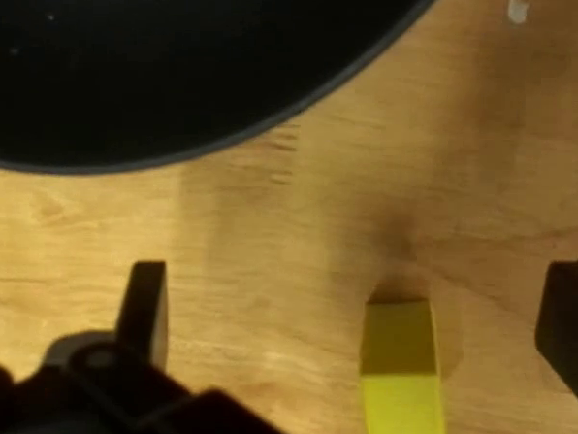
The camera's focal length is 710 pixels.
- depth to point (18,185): 8.1 inches
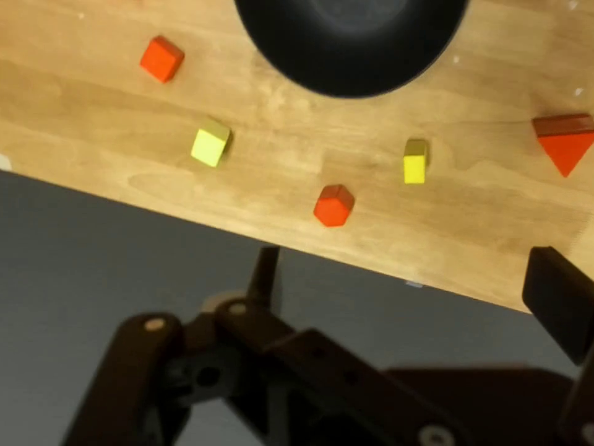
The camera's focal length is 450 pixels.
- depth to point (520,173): 16.5 inches
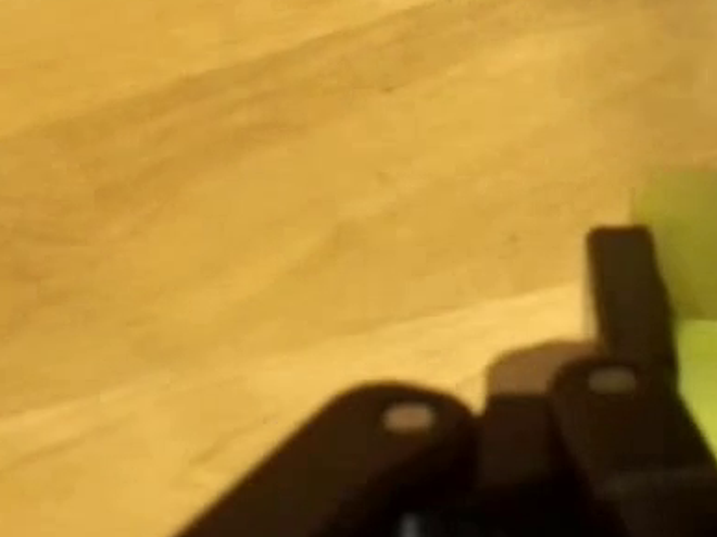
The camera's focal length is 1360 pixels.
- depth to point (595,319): 5.7 inches
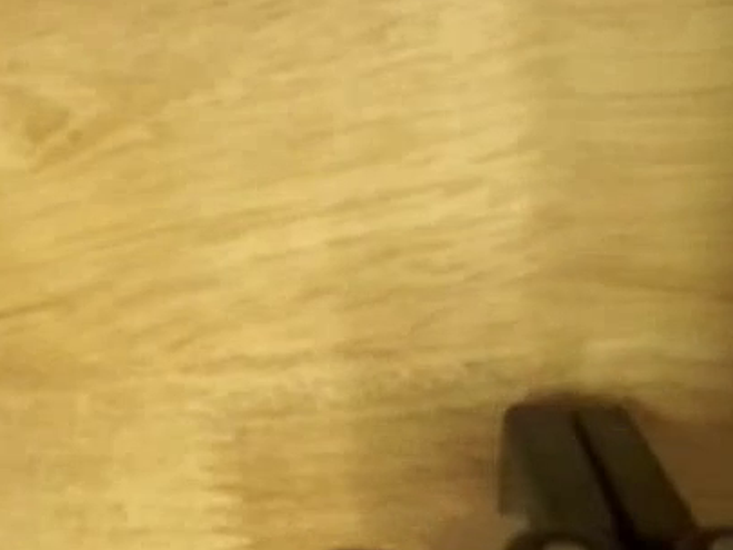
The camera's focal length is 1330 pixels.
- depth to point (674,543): 5.1 inches
